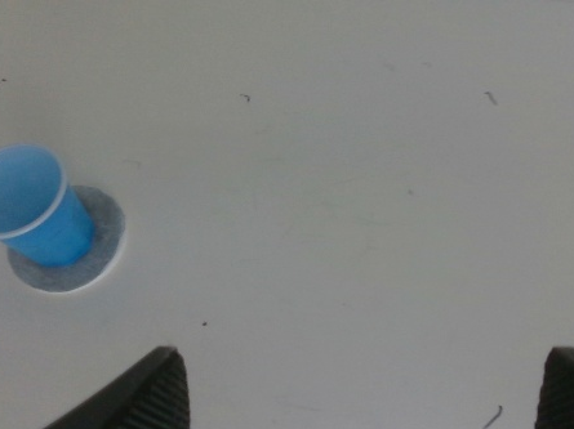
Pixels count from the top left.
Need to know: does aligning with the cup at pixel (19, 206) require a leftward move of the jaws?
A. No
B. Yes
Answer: B
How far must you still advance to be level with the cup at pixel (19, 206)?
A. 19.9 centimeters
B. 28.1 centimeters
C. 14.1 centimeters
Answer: B
